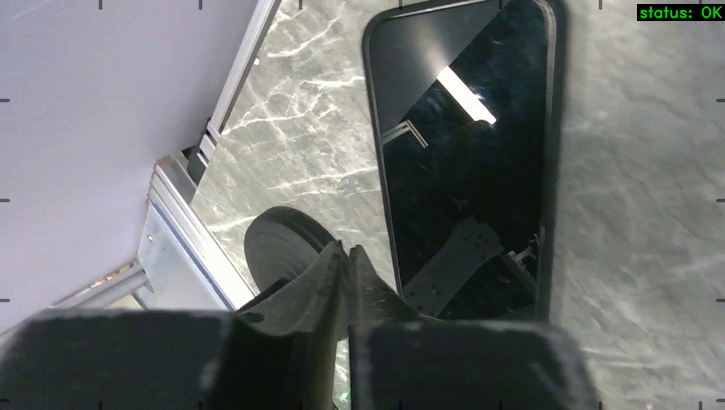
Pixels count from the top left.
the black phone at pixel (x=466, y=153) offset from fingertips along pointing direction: 3.1 cm
